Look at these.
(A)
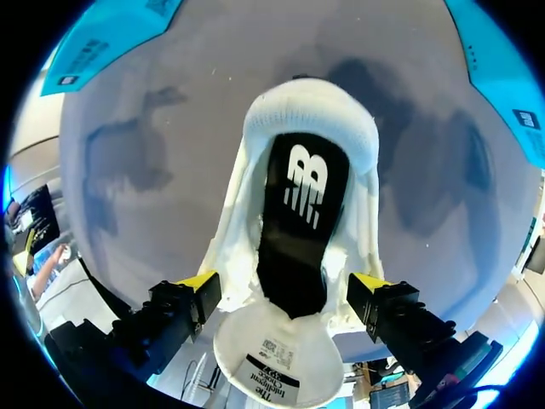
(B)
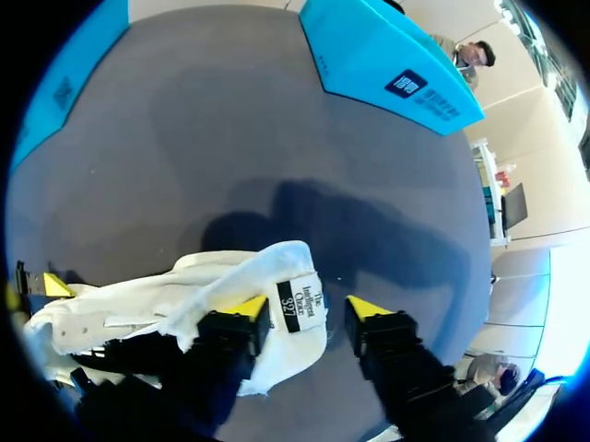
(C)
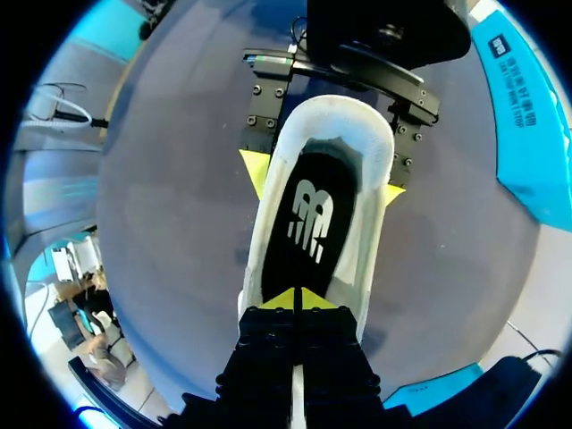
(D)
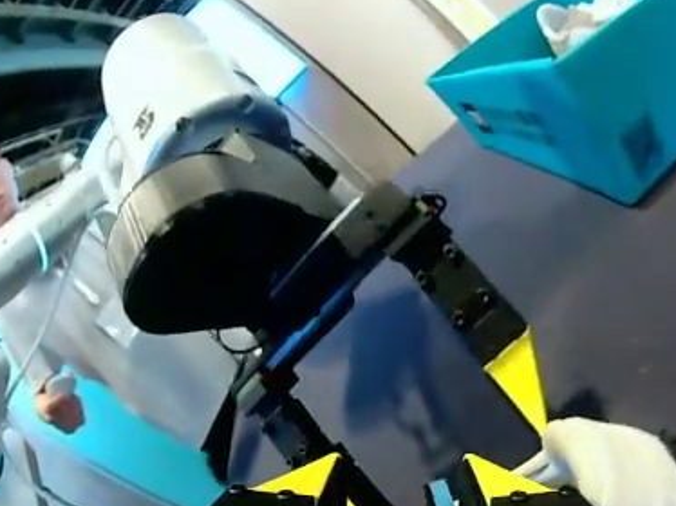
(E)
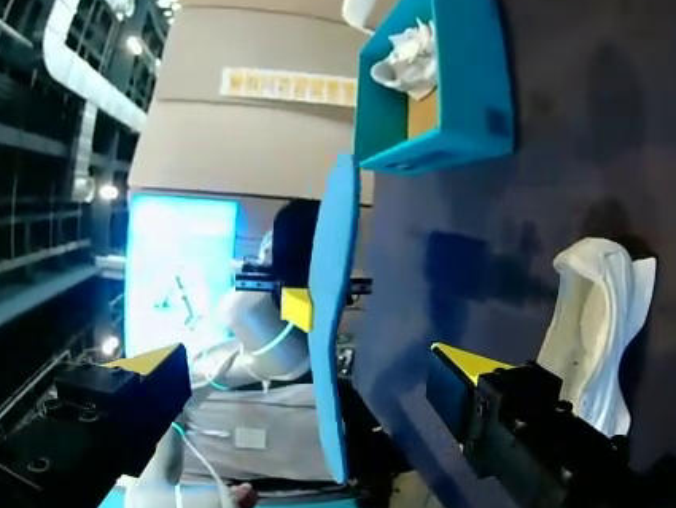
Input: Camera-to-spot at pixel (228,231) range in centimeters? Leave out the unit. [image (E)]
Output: 181.7
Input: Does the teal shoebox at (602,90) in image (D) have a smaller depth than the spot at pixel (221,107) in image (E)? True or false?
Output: true
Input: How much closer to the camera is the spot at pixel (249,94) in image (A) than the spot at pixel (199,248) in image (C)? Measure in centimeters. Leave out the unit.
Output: 5.0
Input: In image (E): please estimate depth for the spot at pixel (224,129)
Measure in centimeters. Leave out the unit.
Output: 195.9
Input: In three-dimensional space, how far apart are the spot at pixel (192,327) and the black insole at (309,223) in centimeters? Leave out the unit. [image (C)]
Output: 23.8
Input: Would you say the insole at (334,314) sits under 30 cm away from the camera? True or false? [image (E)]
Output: true
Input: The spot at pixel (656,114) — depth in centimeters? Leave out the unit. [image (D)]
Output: 21.3
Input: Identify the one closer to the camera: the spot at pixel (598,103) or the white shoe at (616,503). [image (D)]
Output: white shoe at (616,503)
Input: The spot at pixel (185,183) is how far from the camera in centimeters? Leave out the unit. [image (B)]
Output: 14.8
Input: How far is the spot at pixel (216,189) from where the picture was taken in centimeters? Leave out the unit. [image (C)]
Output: 17.7
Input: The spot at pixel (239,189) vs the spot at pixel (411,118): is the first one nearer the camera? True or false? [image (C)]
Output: false
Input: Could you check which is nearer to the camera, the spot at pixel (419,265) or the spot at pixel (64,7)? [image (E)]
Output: spot at pixel (419,265)
